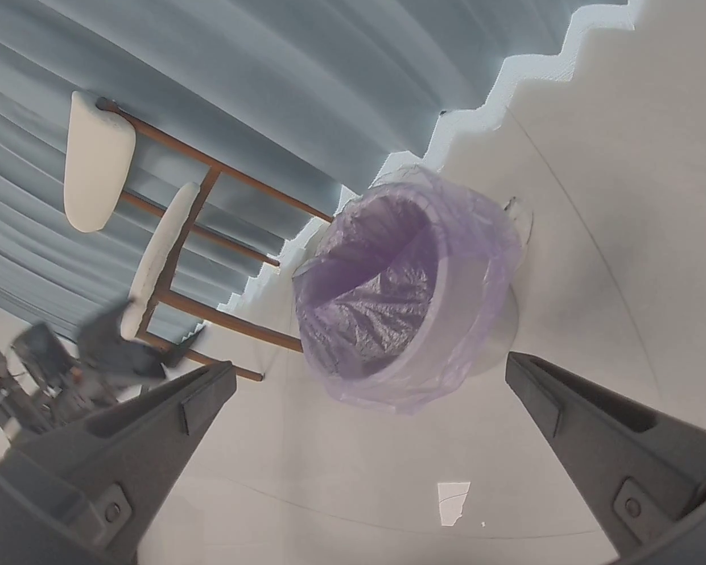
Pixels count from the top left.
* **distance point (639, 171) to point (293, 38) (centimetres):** 60
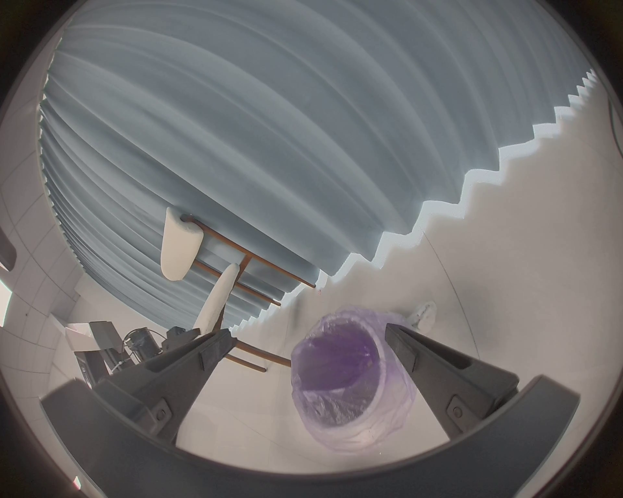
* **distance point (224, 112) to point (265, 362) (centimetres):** 114
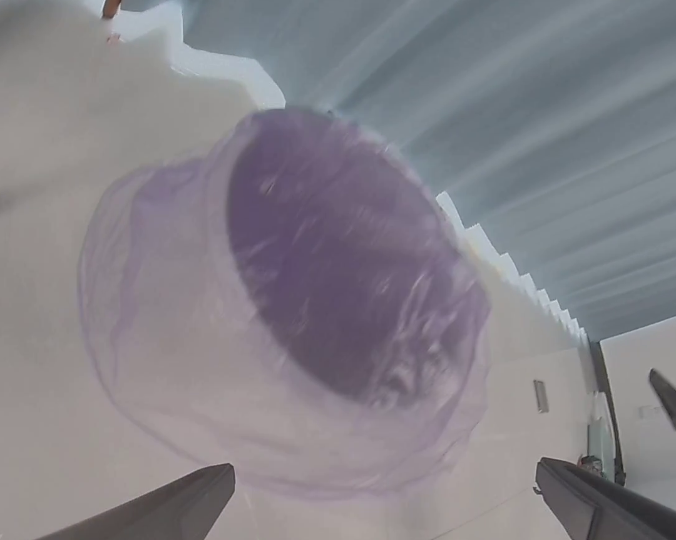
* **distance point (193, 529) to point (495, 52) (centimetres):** 64
